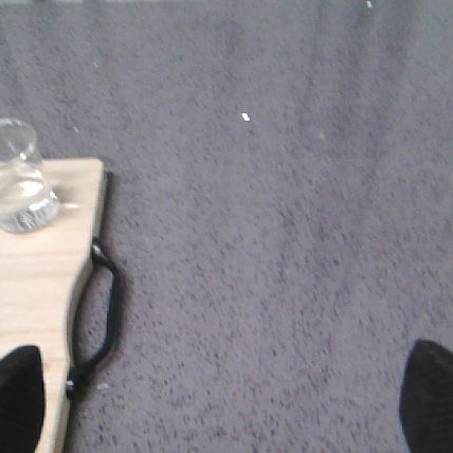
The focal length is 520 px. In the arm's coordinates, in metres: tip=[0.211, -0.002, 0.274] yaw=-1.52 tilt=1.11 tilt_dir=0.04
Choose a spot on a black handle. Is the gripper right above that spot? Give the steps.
Black handle: pixel (80, 370)
Spot straight below the gripper: below the image
Error right in the image ~ -0.085 m
Error up in the image ~ 0.090 m
Image right, in the arm's axes = (cos(yaw), sin(yaw)) = (cos(-1.52), sin(-1.52)) = (0.051, -0.999)
Image up, in the arm's axes = (-sin(yaw), cos(yaw)) = (0.999, 0.051)
Move = error right * image right + error up * image up = -0.085 * (0.051, -0.999) + 0.090 * (0.999, 0.051) = (0.086, 0.090) m
Goal = tip + move = (0.211, -0.002) + (0.086, 0.090) = (0.297, 0.088) m
Length of the move = sqrt(0.086**2 + 0.090**2) = 0.124 m
Lined up (within 0.02 m)? 0.124 >= 0.02, so no
